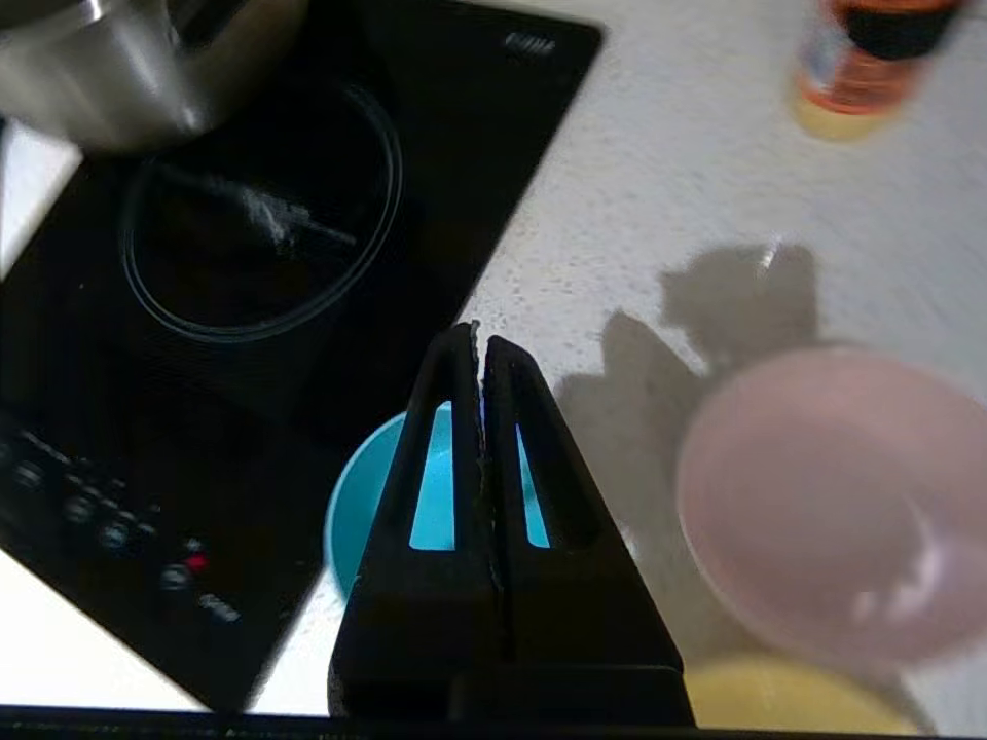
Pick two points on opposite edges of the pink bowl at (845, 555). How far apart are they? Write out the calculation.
True span ~ 12.7 cm
Opposite edges: (809, 660), (910, 366)
Span in pixels = sqrt((910 - 809)**2 + (660 - 366)**2) = 311 px
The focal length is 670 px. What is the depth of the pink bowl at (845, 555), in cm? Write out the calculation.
Distance from the camera = focal length * true span / span in pixels = 670 * 12.7 / 311 = 27.4 cm
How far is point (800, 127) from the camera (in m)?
0.334
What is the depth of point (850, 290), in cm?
30.4
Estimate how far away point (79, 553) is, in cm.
36.8
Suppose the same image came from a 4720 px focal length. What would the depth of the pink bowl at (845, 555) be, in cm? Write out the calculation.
Distance from the camera = focal length * true span / span in pixels = 4720 * 12.7 / 311 = 192.7 cm
